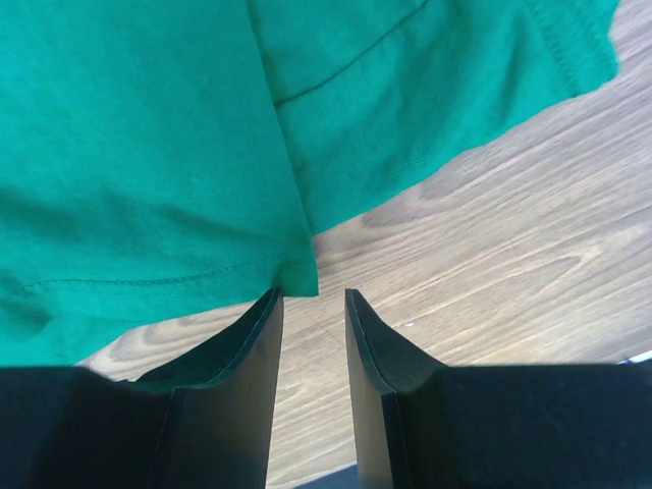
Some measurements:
(1) From this vantage point, how far off is pixel (495, 277)?
[A] 7.1 inches
[B] 21.3 inches
[C] 10.2 inches
[D] 14.8 inches
Solution: A
(2) Of the two, pixel (204, 303) and pixel (223, 130), which one is farther back?
[A] pixel (223, 130)
[B] pixel (204, 303)
Solution: B
(3) ok so pixel (106, 424) and pixel (187, 15), which one is further away from the camera in this shot
[A] pixel (187, 15)
[B] pixel (106, 424)
Solution: A
(4) I'd like the distance from the camera to pixel (97, 72).
[A] 1.9 inches
[B] 0.9 inches
[C] 3.9 inches
Solution: C
(5) Compute the norm of the vector from pixel (97, 72) to pixel (495, 277).
[A] 3.3 inches
[B] 1.7 inches
[C] 6.6 inches
[D] 13.0 inches
Solution: C
(6) What depth would a depth sensor at the camera report for pixel (505, 83)?
[A] 4.3 inches
[B] 2.1 inches
[C] 1.0 inches
Solution: A
